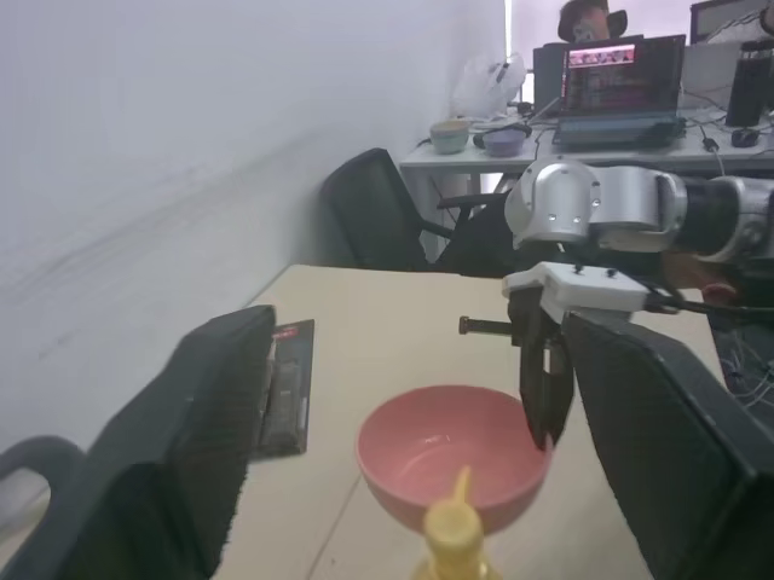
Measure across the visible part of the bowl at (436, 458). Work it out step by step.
Actual size ≈ 12.2 cm
Edge pixels: (357, 457), (549, 461)
Size in the image = √((549 - 357)² + (461 - 457)²) = 192 px
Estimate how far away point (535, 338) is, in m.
0.298
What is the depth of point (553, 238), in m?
0.325
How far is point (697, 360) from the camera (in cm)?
7.4
